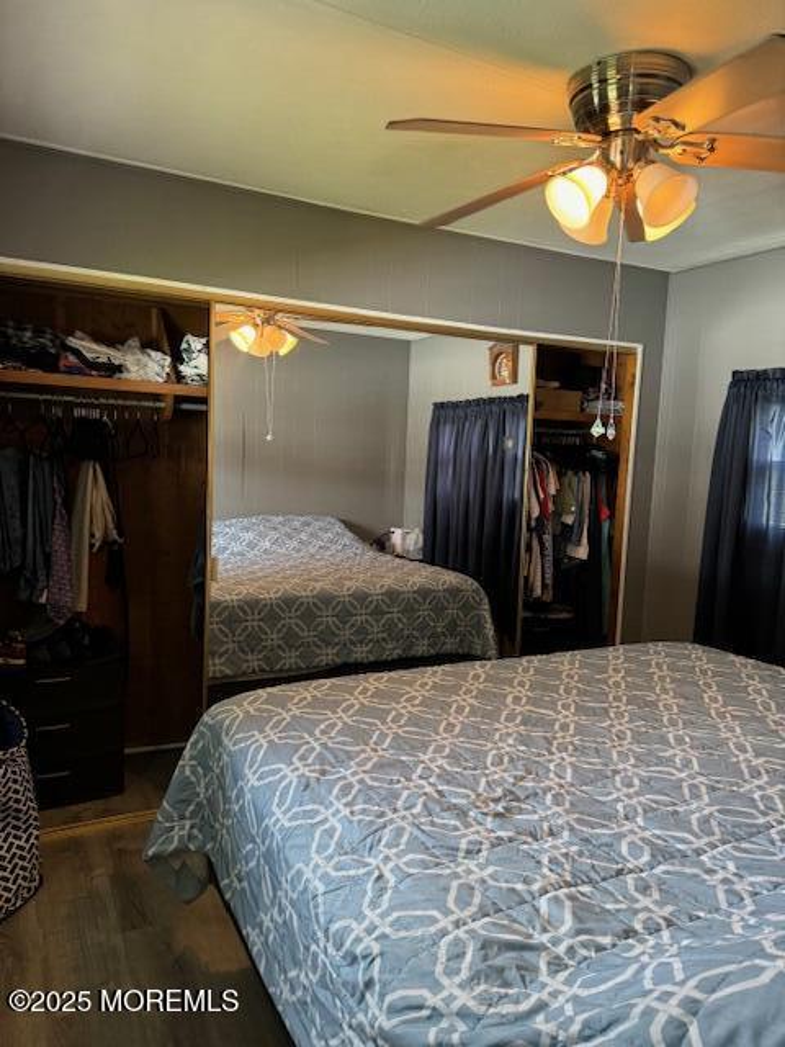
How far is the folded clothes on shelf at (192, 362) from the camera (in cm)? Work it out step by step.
Edge pixels: (192, 334), (192, 385)
Physical size ≈ 21.6 cm
Apparent size = 385 - 334 = 51 px
Focal length ≈ 700 px
Depth = focal length × physical size / apparent size = 700 × 21.6 / 51 = 296.5 cm
